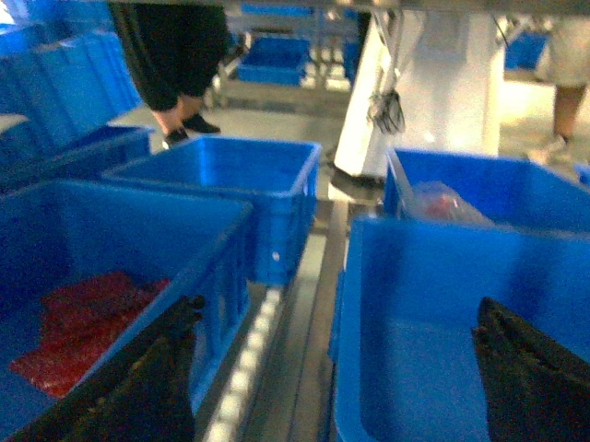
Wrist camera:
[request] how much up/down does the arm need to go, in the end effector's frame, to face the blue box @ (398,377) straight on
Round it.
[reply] down by 0.31m
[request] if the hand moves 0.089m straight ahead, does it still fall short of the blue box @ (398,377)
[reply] yep
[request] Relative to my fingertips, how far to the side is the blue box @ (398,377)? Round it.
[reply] right by 0.11m
